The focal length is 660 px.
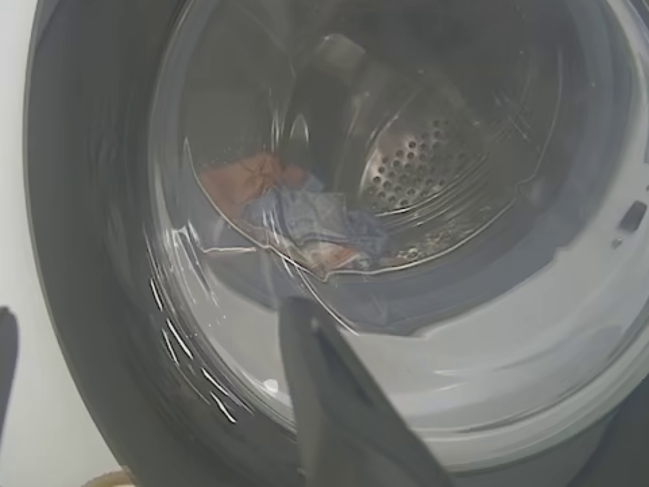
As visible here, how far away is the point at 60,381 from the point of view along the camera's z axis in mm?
526

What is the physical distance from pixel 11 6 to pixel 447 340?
15.44 inches

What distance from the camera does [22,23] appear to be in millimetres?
390

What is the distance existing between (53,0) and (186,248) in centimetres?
20.6

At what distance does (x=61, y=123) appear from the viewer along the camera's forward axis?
0.41 meters

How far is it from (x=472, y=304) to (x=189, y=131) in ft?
0.82

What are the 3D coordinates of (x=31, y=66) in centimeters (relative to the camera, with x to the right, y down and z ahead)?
(-18.6, -11.4, 38.7)

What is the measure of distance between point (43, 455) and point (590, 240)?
48.0 centimetres

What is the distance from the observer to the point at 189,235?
490 millimetres

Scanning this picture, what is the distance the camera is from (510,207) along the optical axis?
518 mm

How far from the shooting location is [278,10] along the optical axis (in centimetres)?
43.7

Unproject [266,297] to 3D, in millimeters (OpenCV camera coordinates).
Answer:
(-45, 43, 519)

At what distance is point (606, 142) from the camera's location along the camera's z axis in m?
0.48

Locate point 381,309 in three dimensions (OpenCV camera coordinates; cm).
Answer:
(4.1, 5.0, 52.7)

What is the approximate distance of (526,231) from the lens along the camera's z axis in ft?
1.70

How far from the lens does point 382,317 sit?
52.8cm
